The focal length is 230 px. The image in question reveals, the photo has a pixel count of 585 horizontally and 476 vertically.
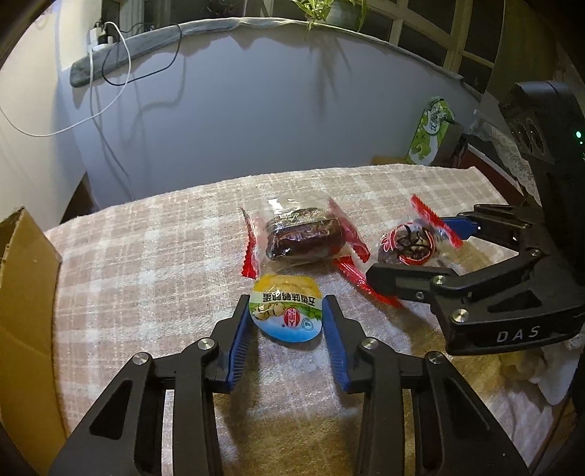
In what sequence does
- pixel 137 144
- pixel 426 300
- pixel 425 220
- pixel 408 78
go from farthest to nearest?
pixel 408 78
pixel 137 144
pixel 425 220
pixel 426 300

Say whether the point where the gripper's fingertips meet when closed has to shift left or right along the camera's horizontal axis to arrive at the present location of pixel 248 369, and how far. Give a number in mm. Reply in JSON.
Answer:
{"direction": "left", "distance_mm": 21}

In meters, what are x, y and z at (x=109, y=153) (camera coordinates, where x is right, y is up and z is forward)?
(-0.486, 0.245, 0.431)

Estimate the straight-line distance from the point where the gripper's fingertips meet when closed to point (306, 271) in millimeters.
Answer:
24

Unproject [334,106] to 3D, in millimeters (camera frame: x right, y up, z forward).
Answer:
(137, 403, 564)

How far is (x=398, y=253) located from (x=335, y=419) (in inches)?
4.05

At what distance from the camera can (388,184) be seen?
219 mm

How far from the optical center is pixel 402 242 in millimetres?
131

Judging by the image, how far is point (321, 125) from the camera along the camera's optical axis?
0.60m

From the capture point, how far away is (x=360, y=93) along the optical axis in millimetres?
544

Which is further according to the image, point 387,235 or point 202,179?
point 202,179

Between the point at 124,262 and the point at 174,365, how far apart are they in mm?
108

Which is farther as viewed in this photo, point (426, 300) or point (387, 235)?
point (387, 235)

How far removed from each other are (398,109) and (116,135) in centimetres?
87.9

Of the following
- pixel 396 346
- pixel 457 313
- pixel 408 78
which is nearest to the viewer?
pixel 457 313

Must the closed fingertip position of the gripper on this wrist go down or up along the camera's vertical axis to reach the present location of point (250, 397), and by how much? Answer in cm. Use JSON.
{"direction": "down", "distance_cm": 4.4}

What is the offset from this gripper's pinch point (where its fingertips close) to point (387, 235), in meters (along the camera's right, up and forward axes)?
(0.066, 0.040, 0.010)

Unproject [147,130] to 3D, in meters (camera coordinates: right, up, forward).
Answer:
(-0.363, 0.289, 0.442)

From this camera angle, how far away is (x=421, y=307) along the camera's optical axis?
0.439ft

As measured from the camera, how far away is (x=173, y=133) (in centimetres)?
48.0

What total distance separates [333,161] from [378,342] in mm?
733

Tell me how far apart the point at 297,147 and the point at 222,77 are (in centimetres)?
31.2

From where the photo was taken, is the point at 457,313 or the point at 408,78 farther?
the point at 408,78

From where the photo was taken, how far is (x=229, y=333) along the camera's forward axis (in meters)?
0.09

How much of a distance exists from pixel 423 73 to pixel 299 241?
842 mm

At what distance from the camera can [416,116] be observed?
650 mm

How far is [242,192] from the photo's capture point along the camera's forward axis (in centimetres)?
18.8
